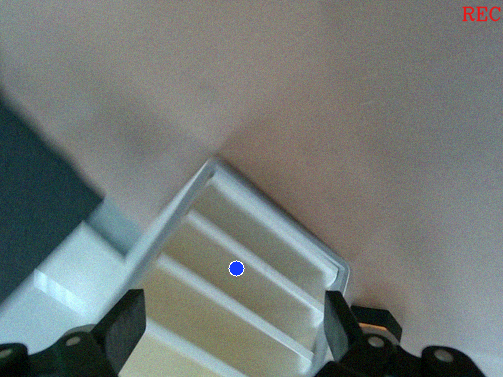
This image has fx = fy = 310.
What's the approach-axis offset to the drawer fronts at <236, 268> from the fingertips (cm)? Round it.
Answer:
24cm
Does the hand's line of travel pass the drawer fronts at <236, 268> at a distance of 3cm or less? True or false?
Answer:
false
